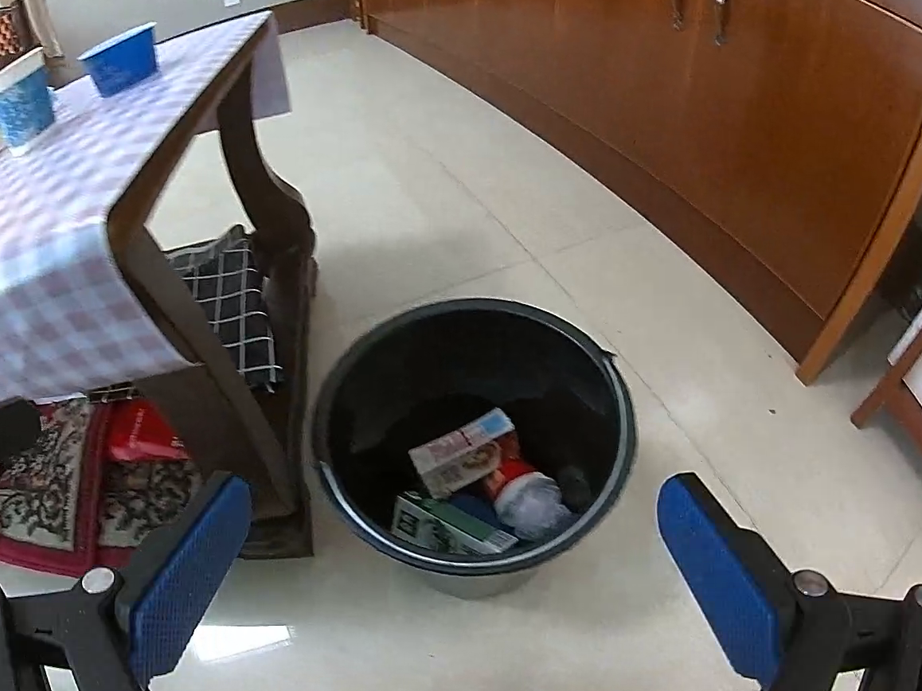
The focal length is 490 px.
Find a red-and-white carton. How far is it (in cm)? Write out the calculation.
Pixel: (464, 450)
Edges: (419, 478), (514, 431)
Apparent span = √((514 − 419)² + (478 − 431)²) = 106 px
True span ≈ 10.9 cm
Distance from the camera = focal length × true span / apparent span = 490 × 10.9 / 106 = 50.4 cm
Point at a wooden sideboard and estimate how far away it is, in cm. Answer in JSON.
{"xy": [725, 49], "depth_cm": 55.5}
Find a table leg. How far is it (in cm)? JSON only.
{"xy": [268, 231], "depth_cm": 70.6}
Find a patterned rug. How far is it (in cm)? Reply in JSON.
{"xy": [48, 487], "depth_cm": 43.9}
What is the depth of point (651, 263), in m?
0.829
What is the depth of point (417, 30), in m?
1.551
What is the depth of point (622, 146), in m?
0.880
